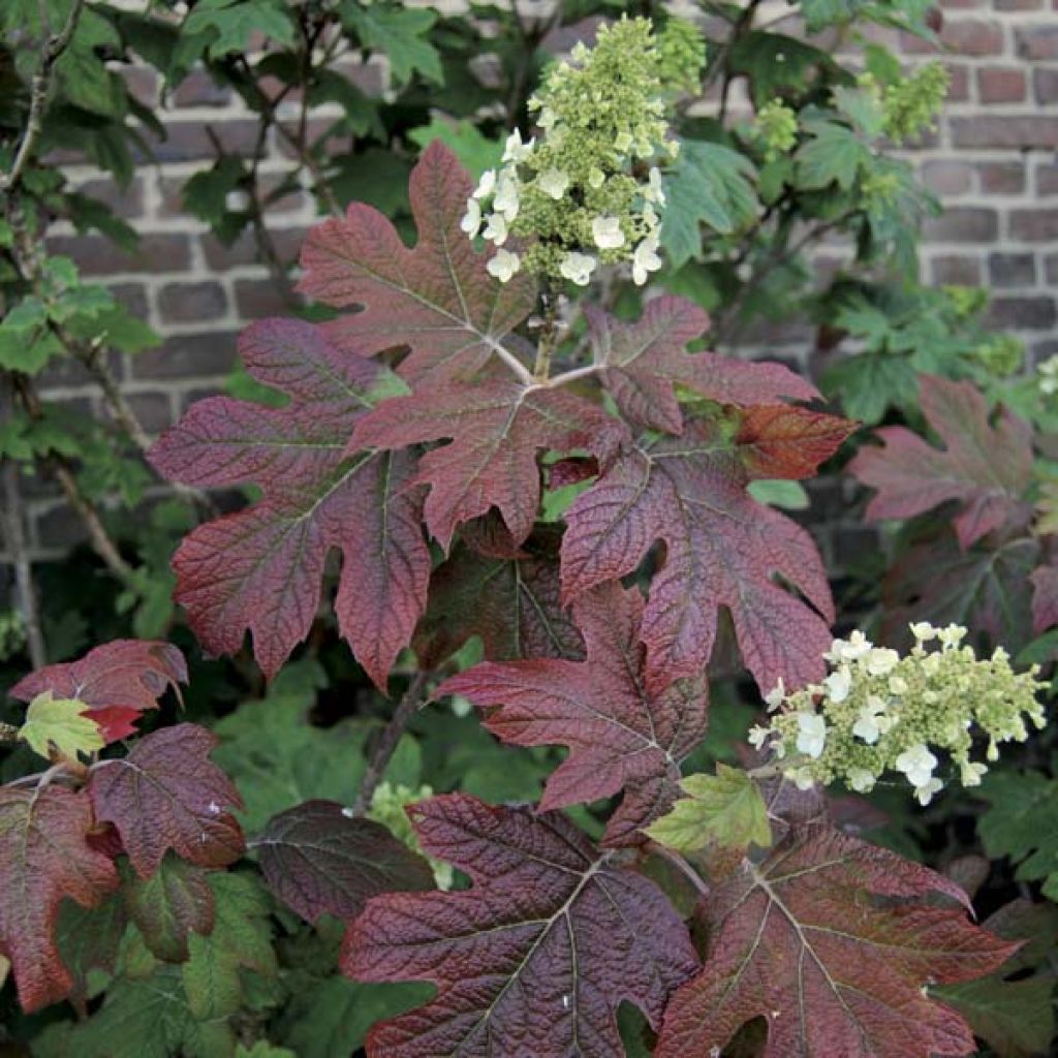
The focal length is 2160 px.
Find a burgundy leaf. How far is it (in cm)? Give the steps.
Position in the image: (301, 507)
Edge pixels: (272, 319), (383, 688)
Span in the image = √((383 - 272)² + (688 - 319)²) = 385 px
Real span ≈ 25.7 cm
Distance = focal length × real span / span in the image = 2160 × 25.7 / 385 = 144.2 cm
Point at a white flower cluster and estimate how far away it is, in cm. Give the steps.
Position in the image: (899, 712)
Edge pixels: (749, 740), (1037, 689)
Span in the image = √((1037 - 749)² + (740 - 689)²) = 292 px
Real span ≈ 18.0 cm
Distance = focal length × real span / span in the image = 2160 × 18.0 / 292 = 133.2 cm
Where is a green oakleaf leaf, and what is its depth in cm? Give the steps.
Position in the image: (715, 813)
Edge pixels: (646, 831), (764, 803)
Span in the image = √((764 - 646)² + (831 - 803)²) = 121 px
Real span ≈ 7.6 cm
Distance = focal length × real span / span in the image = 2160 × 7.6 / 121 = 135.7 cm
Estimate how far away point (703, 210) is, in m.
1.80
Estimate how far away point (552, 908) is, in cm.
137.7
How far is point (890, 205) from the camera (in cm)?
204.9
